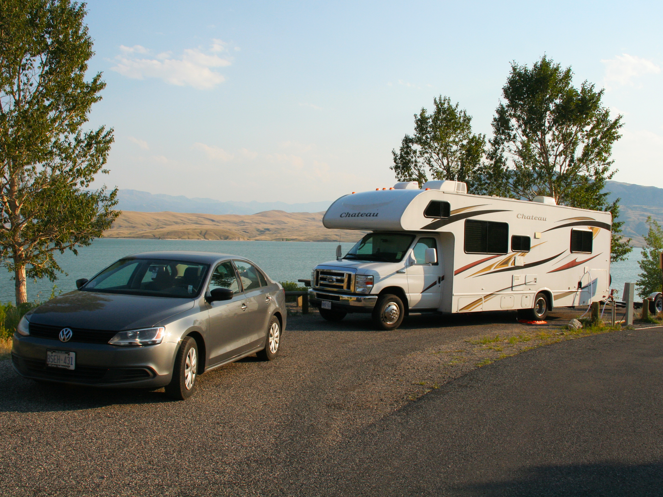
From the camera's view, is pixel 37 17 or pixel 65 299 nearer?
pixel 65 299

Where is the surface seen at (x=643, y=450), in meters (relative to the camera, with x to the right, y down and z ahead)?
(2.84, 1.84, 4.80)

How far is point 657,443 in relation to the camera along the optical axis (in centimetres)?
502

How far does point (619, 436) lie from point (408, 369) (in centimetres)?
319

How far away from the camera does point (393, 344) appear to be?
396 inches

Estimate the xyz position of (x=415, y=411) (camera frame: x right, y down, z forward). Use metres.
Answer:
(0.93, 1.79, 5.88)

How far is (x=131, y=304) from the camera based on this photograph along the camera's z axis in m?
5.95

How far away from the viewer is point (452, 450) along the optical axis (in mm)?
4705

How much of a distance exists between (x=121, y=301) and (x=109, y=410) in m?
1.21

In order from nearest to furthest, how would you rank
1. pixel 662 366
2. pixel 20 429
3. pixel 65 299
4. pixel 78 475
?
1. pixel 78 475
2. pixel 20 429
3. pixel 65 299
4. pixel 662 366

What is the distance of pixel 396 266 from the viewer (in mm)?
11907

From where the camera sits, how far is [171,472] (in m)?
4.06

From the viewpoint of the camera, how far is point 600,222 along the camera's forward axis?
1600 cm

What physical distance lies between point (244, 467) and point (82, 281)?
13.2 feet

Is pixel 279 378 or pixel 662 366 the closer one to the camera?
pixel 279 378

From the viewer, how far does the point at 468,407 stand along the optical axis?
602 centimetres

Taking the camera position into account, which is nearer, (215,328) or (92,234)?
(215,328)

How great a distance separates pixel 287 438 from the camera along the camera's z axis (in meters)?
4.92

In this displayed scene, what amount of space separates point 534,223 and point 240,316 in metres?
9.80

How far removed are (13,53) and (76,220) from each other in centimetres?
592

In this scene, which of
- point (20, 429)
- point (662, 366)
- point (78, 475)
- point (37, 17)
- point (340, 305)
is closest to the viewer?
point (78, 475)

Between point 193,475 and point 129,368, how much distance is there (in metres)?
1.70

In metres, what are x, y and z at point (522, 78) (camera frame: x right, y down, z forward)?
(10.53, -9.37, 29.33)
